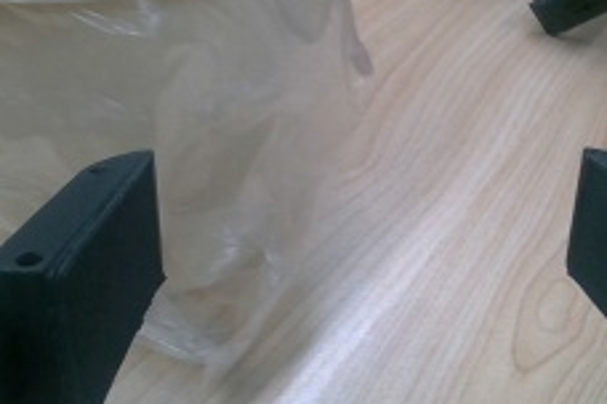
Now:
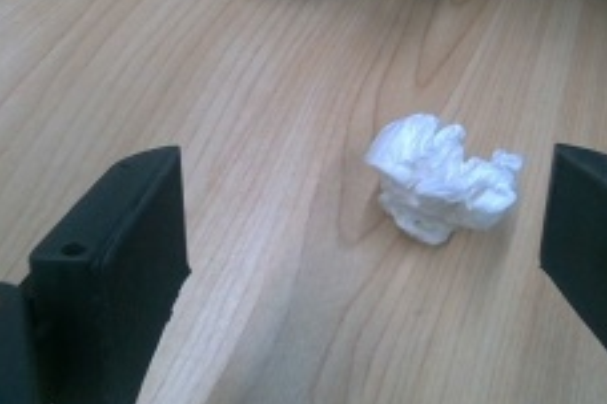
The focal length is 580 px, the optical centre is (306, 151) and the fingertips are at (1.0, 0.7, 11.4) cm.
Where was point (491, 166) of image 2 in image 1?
out of view
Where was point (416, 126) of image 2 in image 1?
out of view
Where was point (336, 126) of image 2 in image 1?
[598, 131]
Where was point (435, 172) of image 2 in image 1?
out of view
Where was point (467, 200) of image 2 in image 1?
out of view
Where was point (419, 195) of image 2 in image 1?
out of view
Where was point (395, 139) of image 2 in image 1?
out of view
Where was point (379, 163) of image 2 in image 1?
out of view
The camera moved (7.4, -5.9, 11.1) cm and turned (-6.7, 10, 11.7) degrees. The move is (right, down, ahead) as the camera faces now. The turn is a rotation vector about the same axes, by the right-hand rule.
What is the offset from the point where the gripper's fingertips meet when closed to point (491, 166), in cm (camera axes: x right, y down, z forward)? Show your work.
In image 1: out of view, so can't triangulate
Depth by eye ≈ 14.0 cm
Right of the camera = (x - centre x) · depth / focal length = (491 - 306) · 14.0 / 580 = 4.5 cm
Down from the camera = (y - centre y) · depth / focal length = (166 - 151) · 14.0 / 580 = 0.4 cm
From the fingertips = (right, down, depth) - fingertips = (4.5, 0.4, 14.0) - (1.0, 0.7, 11.4) = (3.5, -0.3, 2.6) cm
Is that point where the fingertips would close? no
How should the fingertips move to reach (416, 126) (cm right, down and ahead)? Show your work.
In image 1: out of view, so can't triangulate
Depth by eye ≈ 15.1 cm
Right of the camera = (x - centre x) · depth / focal length = (416 - 306) · 15.1 / 580 = 2.9 cm
Down from the camera = (y - centre y) · depth / focal length = (126 - 151) · 15.1 / 580 = -0.7 cm
From the fingertips = (right, down, depth) - fingertips = (2.9, -0.7, 15.1) - (1.0, 0.7, 11.4) = (1.9, -1.4, 3.7) cm
Is that point where the fingertips would close? no
